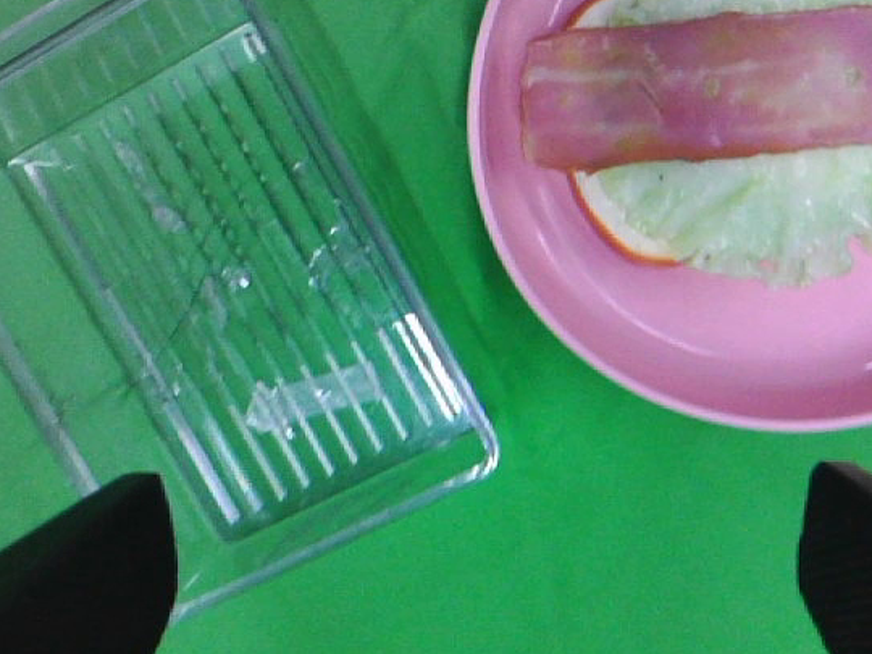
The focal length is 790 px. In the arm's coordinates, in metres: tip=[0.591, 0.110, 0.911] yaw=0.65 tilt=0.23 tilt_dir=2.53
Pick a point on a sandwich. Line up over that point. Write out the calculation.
Sandwich: pixel (750, 120)
Going straight down, the gripper lands at: (511, 331)
Offset right in the image: about 0.073 m
Offset up in the image: about 0.075 m
Image right, in the arm's axes = (cos(yaw), sin(yaw)) = (cos(0.65), sin(0.65)) = (0.796, 0.605)
Image up, in the arm's axes = (-sin(yaw), cos(yaw)) = (-0.605, 0.796)
Move = offset right * image right + offset up * image up = 0.073 * (0.796, 0.605) + 0.075 * (-0.605, 0.796) = (0.013, 0.104) m
Goal = tip + move = (0.591, 0.110) + (0.013, 0.104) = (0.604, 0.214) m
Length of the move = sqrt(0.013^2 + 0.104^2) = 0.105 m
Lined up to begin with (within 0.02 m)? 0.105 >= 0.02, so no
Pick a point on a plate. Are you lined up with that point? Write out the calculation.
Plate: pixel (867, 346)
Going straight down, the gripper lands at: (511, 331)
Offset right in the image: about 0.125 m
Offset up in the image: about 0.001 m
Image right, in the arm's axes = (cos(yaw), sin(yaw)) = (cos(0.65), sin(0.65)) = (0.796, 0.605)
Image up, in the arm's axes = (-sin(yaw), cos(yaw)) = (-0.605, 0.796)
Move = offset right * image right + offset up * image up = 0.125 * (0.796, 0.605) + 0.001 * (-0.605, 0.796) = (0.099, 0.076) m
Goal = tip + move = (0.591, 0.110) + (0.099, 0.076) = (0.690, 0.186) m
Length of the move = sqrt(0.099^2 + 0.076^2) = 0.125 m
Lined up (within 0.02 m)? 0.125 >= 0.02, so no
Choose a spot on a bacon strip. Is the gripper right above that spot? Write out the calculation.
Bacon strip: pixel (724, 84)
Going straight down, the gripper lands at: (511, 331)
Offset right in the image: about 0.064 m
Offset up in the image: about 0.086 m
Image right, in the arm's axes = (cos(yaw), sin(yaw)) = (cos(0.65), sin(0.65)) = (0.796, 0.605)
Image up, in the arm's axes = (-sin(yaw), cos(yaw)) = (-0.605, 0.796)
Move = offset right * image right + offset up * image up = 0.064 * (0.796, 0.605) + 0.086 * (-0.605, 0.796) = (-0.001, 0.107) m
Goal = tip + move = (0.591, 0.110) + (-0.001, 0.107) = (0.590, 0.217) m
Length of the move = sqrt((-0.001)^2 + 0.107^2) = 0.107 m
Lined up (within 0.02 m)? 0.107 >= 0.02, so no
